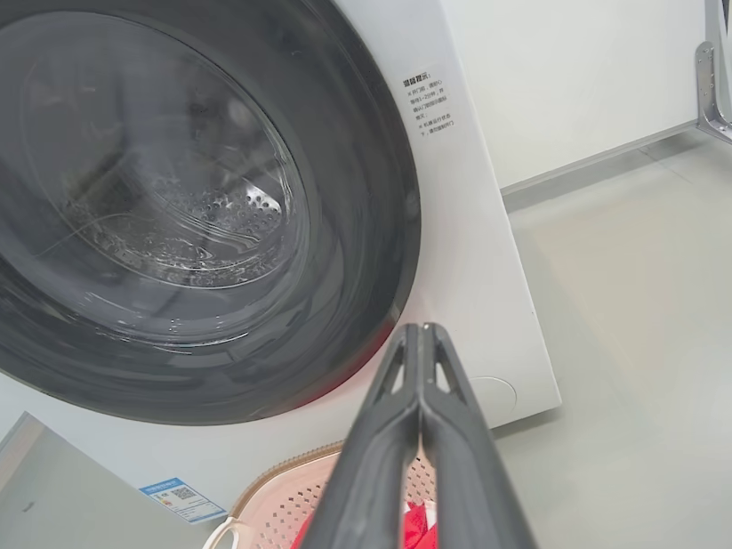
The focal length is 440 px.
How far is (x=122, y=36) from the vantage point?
0.374 metres

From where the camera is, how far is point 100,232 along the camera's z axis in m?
0.495

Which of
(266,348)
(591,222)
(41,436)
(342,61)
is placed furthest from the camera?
(41,436)

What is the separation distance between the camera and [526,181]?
3.457 ft

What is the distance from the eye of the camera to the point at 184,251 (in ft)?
1.644

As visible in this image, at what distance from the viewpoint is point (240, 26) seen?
1.140ft

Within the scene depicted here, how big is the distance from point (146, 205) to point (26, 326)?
177 mm

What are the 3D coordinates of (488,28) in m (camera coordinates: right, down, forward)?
(0.246, -0.487, 0.896)

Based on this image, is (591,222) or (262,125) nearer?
(262,125)

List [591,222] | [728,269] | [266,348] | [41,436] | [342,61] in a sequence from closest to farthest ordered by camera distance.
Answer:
[342,61] < [266,348] < [728,269] < [591,222] < [41,436]

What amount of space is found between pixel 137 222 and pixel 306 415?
10.95 inches

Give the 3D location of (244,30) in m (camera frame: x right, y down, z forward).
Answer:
(-0.084, -0.172, 0.348)

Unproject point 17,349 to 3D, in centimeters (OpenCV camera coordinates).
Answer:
(-35.6, 7.9, 49.6)

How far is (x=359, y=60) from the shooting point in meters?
0.347

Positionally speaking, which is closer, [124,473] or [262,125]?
[262,125]

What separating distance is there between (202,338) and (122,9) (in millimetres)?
294

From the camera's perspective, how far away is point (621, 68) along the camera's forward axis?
894mm

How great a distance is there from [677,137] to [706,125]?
12.4cm

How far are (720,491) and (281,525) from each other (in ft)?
1.688

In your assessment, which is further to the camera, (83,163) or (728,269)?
(728,269)

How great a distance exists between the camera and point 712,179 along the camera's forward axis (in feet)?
2.844

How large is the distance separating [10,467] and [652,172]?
5.798 ft

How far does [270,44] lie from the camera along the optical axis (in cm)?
35.1
